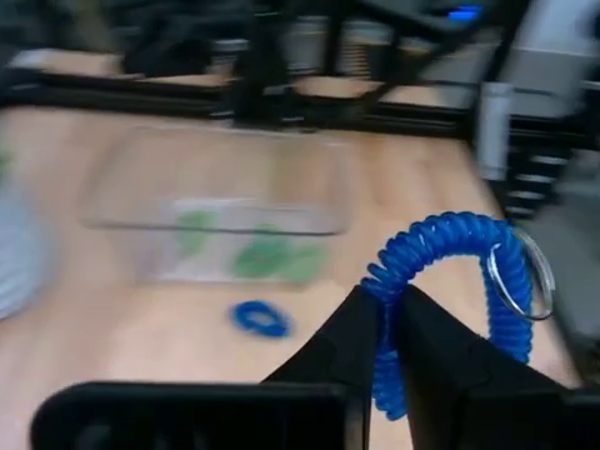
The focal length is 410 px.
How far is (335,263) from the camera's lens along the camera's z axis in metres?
0.488

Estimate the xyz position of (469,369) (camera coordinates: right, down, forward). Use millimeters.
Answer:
(25, 22, 58)

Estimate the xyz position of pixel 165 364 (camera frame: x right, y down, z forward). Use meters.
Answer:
(-0.124, 0.130, 0.386)

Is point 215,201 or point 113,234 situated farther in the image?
point 215,201

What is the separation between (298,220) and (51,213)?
289 mm

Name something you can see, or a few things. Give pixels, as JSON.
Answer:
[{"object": "metal ring", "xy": [544, 278]}]

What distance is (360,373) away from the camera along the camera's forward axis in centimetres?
6.0

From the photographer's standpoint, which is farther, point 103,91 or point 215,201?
point 103,91

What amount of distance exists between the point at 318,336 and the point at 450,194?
1.901ft

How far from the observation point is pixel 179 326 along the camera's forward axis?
413 mm

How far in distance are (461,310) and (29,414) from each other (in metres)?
0.428

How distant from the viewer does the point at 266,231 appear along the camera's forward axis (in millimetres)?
507

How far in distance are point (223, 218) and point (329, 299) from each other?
0.172 metres

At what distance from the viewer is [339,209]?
550 mm

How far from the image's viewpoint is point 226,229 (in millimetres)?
506

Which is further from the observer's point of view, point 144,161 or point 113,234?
point 144,161

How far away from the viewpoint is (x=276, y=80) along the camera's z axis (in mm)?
627

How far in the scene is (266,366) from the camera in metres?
0.392
